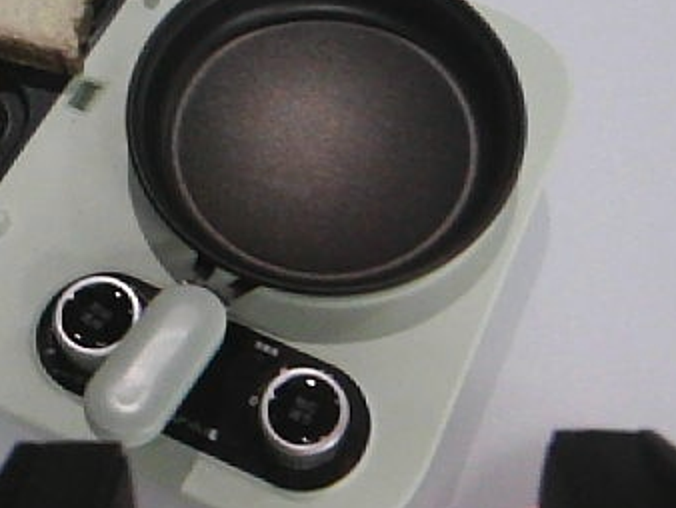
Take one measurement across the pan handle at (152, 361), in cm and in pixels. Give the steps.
Actual size ~ 3.0 cm
Opposite edges: (122, 338), (188, 389)
Size in the image = sqrt((188 - 122)**2 + (389 - 338)**2) = 83 px
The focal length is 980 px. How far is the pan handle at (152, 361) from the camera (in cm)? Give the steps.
Depth = focal length * actual size / size in the image = 980 * 3.0 / 83 = 35.4 cm
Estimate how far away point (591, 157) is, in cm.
49.4
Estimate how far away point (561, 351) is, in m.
0.449
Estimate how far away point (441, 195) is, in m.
0.414
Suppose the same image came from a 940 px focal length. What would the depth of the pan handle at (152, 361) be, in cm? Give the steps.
Depth = focal length * actual size / size in the image = 940 * 3.0 / 83 = 34.0 cm
